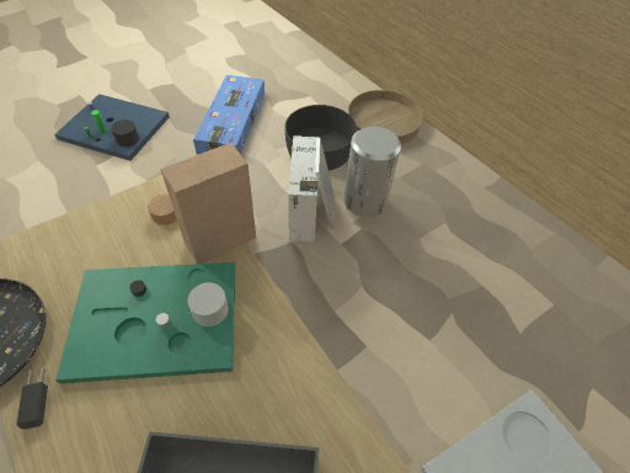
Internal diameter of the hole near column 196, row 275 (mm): 23
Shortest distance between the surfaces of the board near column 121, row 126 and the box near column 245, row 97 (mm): 76
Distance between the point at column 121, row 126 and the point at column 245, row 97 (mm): 211
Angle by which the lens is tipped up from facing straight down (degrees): 37
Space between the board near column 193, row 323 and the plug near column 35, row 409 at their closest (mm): 11
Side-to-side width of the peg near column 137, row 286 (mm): 18
